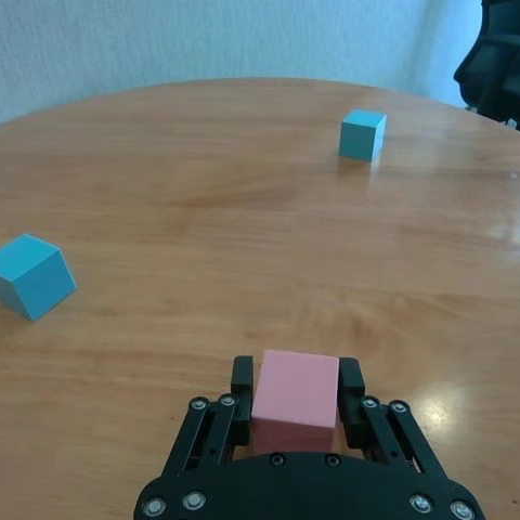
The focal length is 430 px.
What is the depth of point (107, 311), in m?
0.232
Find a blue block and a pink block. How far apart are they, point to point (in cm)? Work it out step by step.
Blue block: pixel (27, 273), depth ≈ 21.4 cm
Pink block: pixel (294, 406), depth ≈ 14.5 cm
Gap in the image plane ≈ 13.8 cm
Depth gap = 21.4 − 14.5 = 6.9 cm
Total distance = √(gap in the image plane² + depth gap²) = √(13.8² + 6.9²) = 15.4 cm
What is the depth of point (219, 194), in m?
0.325
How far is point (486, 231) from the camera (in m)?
0.281
